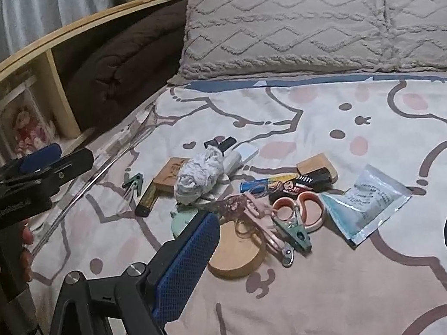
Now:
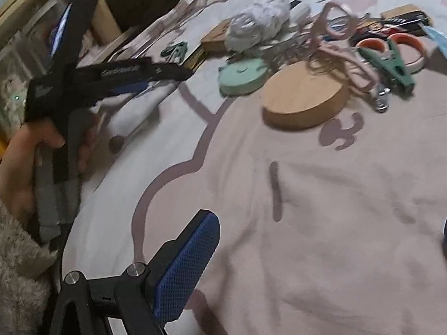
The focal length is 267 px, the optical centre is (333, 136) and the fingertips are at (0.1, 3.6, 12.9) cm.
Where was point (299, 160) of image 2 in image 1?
[234, 305]
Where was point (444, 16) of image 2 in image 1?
[348, 165]
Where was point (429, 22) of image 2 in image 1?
[331, 179]
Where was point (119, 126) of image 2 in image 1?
[96, 249]
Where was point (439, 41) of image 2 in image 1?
[332, 207]
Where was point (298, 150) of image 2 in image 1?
[232, 295]
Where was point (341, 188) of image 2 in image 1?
[260, 324]
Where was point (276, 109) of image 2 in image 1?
[216, 266]
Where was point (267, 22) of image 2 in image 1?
[205, 182]
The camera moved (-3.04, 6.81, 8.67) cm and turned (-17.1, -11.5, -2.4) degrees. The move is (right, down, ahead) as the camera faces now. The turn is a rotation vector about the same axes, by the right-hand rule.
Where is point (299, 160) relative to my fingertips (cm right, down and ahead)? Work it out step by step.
Same point in image 1: (234, 305)
Lens distortion: too large to triangulate
Estimated depth ~ 16.2 cm
Right of the camera = (x - centre x) * depth / focal length = (299 - 333) * 16.2 / 267 = -2.1 cm
Down from the camera = (y - centre y) * depth / focal length = (160 - 136) * 16.2 / 267 = 1.5 cm
From the fingertips = (right, down, depth) - fingertips = (-2.1, 1.5, 16.2) - (0.1, 3.6, 12.9) = (-2.2, -2.1, 3.3) cm
Is that point where the fingertips would close? no
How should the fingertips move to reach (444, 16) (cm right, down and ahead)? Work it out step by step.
Same point in image 1: (348, 165)
Lens distortion: too large to triangulate
Estimated depth ~ 25.1 cm
Right of the camera ~ 12.0 cm
Down from the camera ~ -13.1 cm
From the fingertips = (right, down, depth) - fingertips = (12.0, -13.1, 25.1) - (0.1, 3.6, 12.9) = (11.9, -16.7, 12.2) cm
Is that point where the fingertips would close? no
